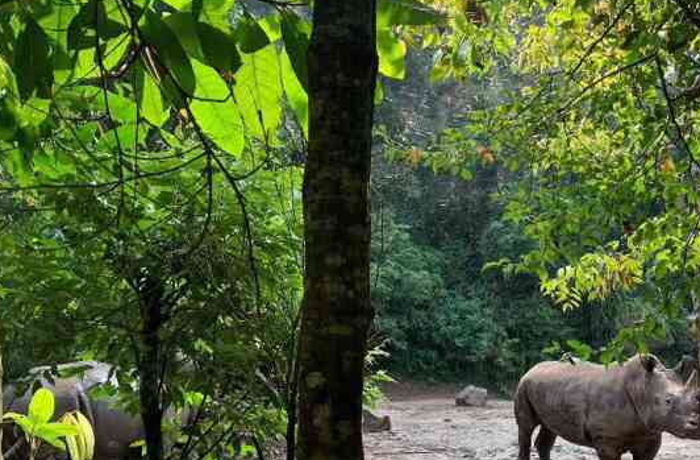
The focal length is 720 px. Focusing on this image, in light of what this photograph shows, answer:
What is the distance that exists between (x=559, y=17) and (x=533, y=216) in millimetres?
1027

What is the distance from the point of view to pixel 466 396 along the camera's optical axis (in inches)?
655

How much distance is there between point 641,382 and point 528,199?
526 cm

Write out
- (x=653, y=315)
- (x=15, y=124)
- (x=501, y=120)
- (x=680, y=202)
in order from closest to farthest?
(x=15, y=124)
(x=653, y=315)
(x=501, y=120)
(x=680, y=202)

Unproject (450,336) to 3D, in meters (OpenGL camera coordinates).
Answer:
(3.02, -3.20, -21.39)

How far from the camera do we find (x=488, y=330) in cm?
2124

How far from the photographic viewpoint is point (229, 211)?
2840 mm

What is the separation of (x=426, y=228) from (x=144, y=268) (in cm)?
2182

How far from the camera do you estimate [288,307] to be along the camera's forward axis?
2.75 metres

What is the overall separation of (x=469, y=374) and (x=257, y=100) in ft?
70.0

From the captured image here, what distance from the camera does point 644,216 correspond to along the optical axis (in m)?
3.42

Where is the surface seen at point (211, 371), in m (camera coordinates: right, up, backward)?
(-0.53, -0.53, -2.73)

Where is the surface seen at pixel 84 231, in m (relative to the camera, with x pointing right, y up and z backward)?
(-1.08, -0.01, -2.96)

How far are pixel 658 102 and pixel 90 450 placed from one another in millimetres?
3021

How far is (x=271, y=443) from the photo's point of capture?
3224 mm

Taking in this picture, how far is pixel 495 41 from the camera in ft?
9.88

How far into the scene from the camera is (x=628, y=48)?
85.8 inches

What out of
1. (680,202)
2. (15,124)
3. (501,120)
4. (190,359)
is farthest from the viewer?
(680,202)

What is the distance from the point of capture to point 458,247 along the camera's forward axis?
2410cm

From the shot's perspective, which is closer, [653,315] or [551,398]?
[653,315]

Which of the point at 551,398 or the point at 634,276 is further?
the point at 551,398

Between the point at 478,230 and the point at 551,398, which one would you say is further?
the point at 478,230

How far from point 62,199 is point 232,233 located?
64 centimetres
